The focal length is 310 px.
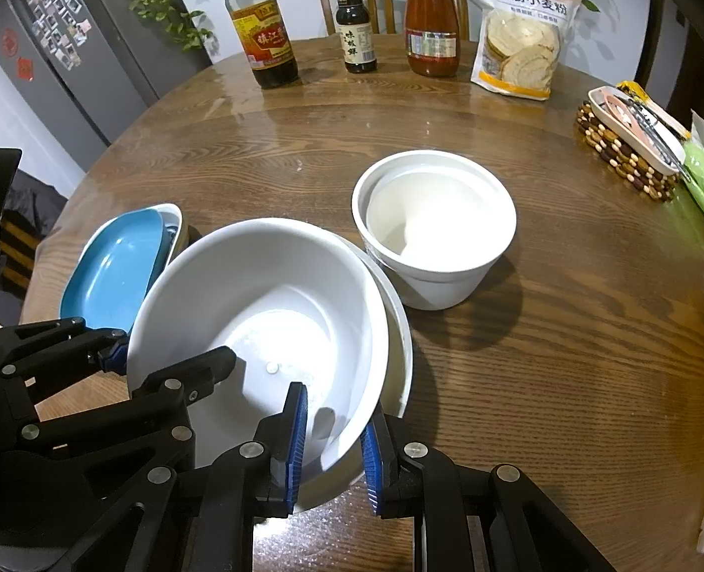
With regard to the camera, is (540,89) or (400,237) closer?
(400,237)

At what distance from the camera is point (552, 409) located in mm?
147

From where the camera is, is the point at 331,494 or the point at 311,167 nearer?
the point at 331,494

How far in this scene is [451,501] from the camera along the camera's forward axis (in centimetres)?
5.5

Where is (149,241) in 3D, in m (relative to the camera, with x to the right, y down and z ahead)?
(-0.178, -0.043, 0.228)

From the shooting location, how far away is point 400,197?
0.176 metres

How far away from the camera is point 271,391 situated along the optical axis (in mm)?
143

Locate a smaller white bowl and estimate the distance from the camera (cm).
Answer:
[438, 226], 18.5 cm

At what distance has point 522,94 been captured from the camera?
0.955ft

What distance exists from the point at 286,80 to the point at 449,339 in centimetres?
40.1

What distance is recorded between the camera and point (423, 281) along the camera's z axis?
142 mm

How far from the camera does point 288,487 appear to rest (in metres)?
0.064

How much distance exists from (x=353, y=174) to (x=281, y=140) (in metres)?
0.103

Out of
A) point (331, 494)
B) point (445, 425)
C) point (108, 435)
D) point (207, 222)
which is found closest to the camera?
point (108, 435)

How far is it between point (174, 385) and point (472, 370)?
154 mm

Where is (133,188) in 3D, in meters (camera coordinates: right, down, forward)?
(-0.273, -0.131, 0.306)

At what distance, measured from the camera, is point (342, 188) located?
9.62 inches

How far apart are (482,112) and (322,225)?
0.776 feet
